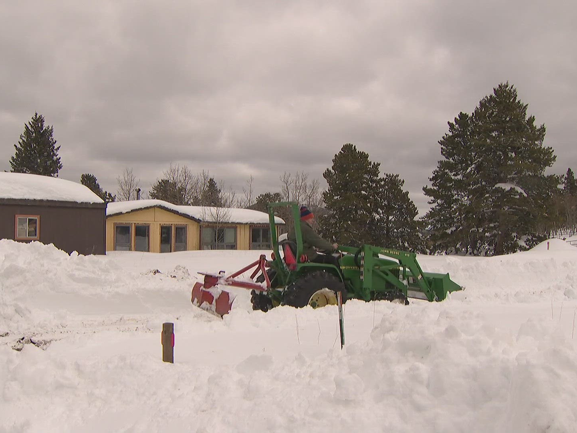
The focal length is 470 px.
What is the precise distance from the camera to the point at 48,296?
374 inches

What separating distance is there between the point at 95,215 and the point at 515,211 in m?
23.5

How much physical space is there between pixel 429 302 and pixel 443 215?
2278cm

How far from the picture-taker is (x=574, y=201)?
68.8 metres

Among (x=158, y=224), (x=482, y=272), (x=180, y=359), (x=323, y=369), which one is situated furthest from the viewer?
(x=158, y=224)

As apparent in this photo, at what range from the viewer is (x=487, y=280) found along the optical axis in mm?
13505

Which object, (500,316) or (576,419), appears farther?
(500,316)

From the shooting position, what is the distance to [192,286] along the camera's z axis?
1128cm

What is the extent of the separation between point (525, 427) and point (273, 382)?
1988 mm

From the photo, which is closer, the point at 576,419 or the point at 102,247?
the point at 576,419

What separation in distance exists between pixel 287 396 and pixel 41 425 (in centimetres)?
195

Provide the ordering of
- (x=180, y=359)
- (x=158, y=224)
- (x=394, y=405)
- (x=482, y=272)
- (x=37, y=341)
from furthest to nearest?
(x=158, y=224) → (x=482, y=272) → (x=37, y=341) → (x=180, y=359) → (x=394, y=405)

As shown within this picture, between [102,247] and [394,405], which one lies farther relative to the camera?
[102,247]

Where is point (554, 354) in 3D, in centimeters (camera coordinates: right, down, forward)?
(175, 90, 304)

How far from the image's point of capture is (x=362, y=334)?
633 centimetres

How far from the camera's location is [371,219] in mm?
30486

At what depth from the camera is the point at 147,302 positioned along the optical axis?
33.4 ft

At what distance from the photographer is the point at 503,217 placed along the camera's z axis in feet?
87.7

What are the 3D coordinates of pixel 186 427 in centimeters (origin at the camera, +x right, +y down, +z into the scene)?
(-76, 159, 351)

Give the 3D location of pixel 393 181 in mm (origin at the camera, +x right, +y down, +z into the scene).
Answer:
(6974, -2345, 30813)

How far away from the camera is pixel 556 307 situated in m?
8.53

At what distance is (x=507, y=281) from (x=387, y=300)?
6343 mm

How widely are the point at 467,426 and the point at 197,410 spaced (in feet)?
6.72
